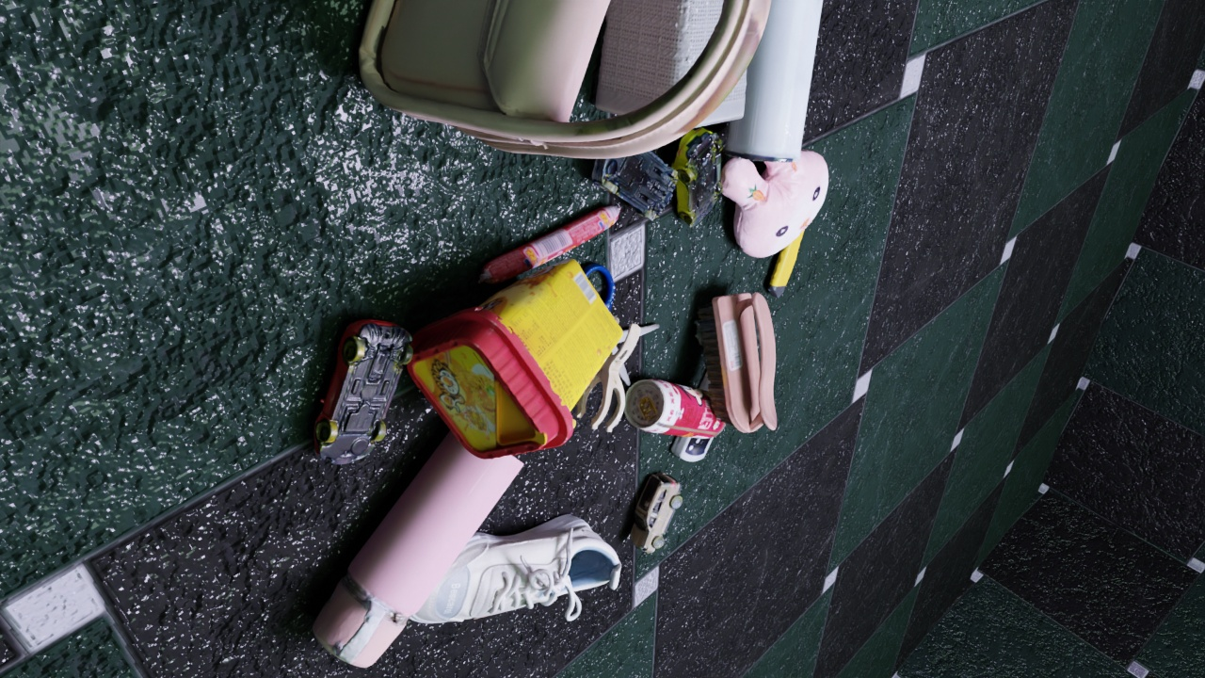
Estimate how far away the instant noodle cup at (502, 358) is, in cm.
63.8
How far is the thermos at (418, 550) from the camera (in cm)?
67.3
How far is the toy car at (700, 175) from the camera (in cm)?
77.9
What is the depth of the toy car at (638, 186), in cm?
71.5
